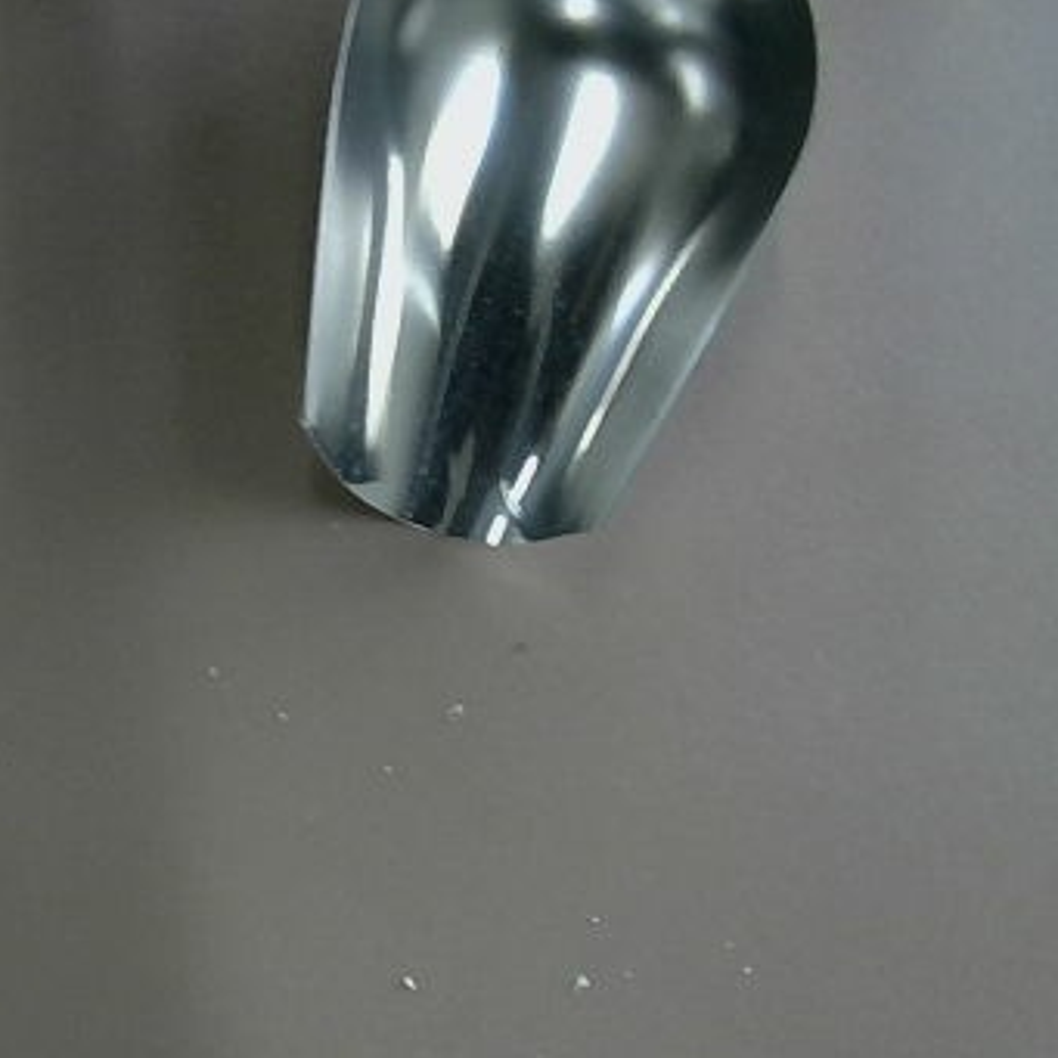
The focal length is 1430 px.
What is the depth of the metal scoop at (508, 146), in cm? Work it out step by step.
True size ≈ 9.4 cm
Edges: (334, 124), (783, 182)
Size in pixels = √((783 − 334)² + (182 − 124)²) = 453 px
Depth = focal length × true size ÷ size in pixels = 1430 × 9.4 ÷ 453 = 29.7 cm
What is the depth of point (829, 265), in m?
0.332
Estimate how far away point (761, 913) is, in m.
0.330
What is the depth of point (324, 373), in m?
0.304
